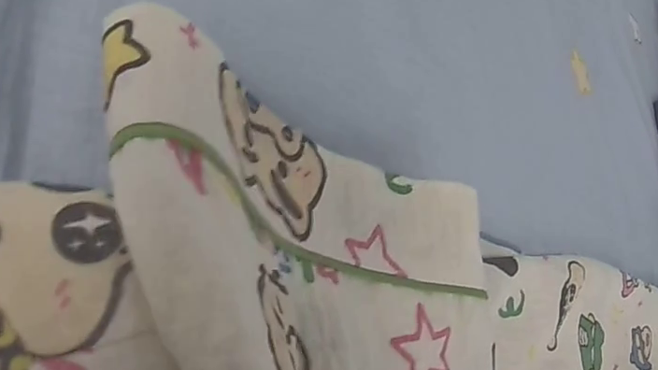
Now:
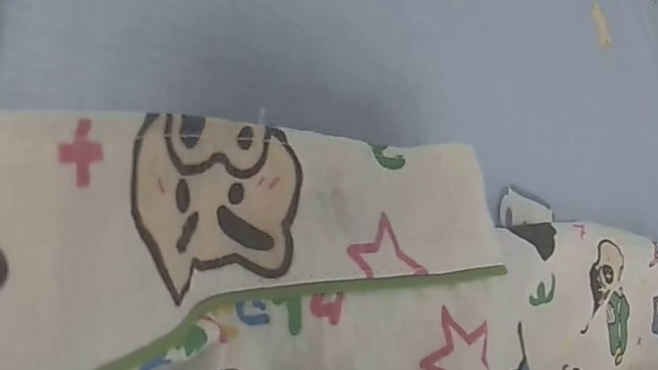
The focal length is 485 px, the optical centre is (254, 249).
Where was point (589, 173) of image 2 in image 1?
[562, 216]
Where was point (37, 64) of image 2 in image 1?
[59, 143]
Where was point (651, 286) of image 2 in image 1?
[629, 317]
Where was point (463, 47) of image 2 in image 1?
[436, 107]
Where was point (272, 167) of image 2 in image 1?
moved
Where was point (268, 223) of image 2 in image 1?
moved
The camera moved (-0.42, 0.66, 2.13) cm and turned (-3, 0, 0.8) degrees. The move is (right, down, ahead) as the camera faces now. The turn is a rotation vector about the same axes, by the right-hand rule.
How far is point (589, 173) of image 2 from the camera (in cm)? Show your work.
Match in image 1: (562, 216)
Lens distortion: too large to triangulate
Depth ≈ 23.8 cm
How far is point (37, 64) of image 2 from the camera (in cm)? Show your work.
Match in image 1: (59, 143)
Lens distortion: too large to triangulate
Depth ≈ 9.3 cm
